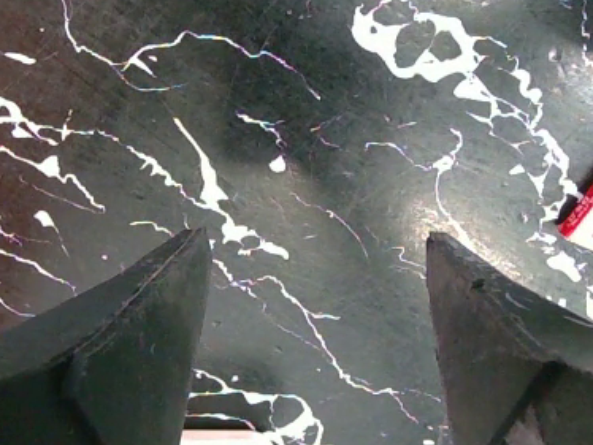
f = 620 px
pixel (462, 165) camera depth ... 8.4 in.
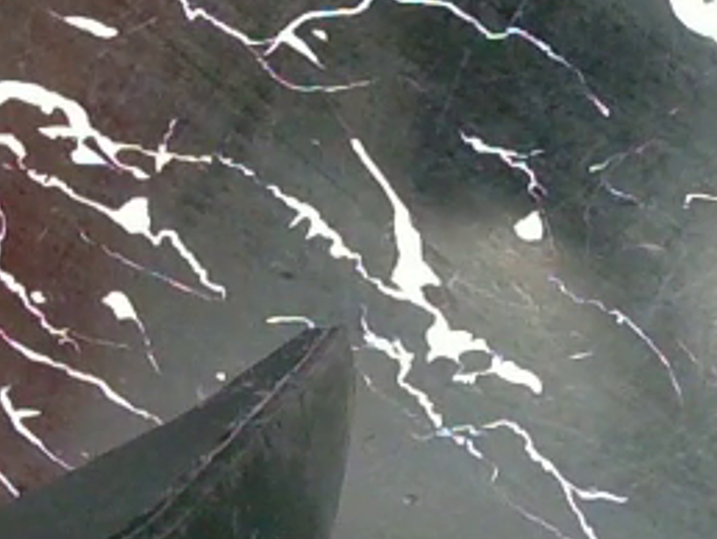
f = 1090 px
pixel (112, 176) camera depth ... 9.2 in.
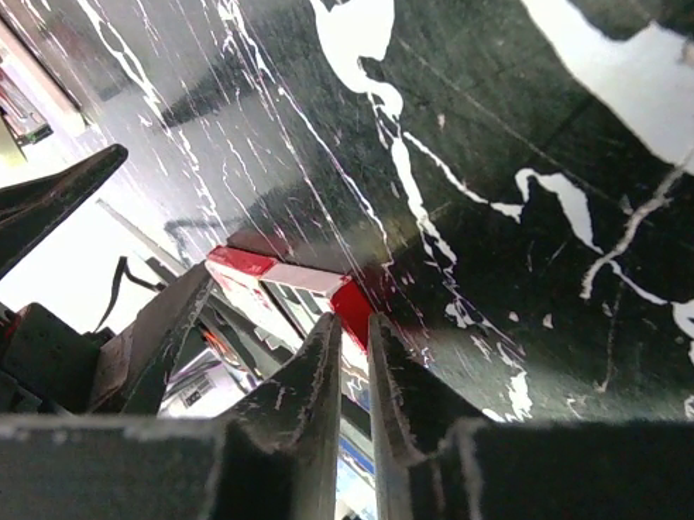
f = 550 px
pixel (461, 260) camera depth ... 3.9 in.
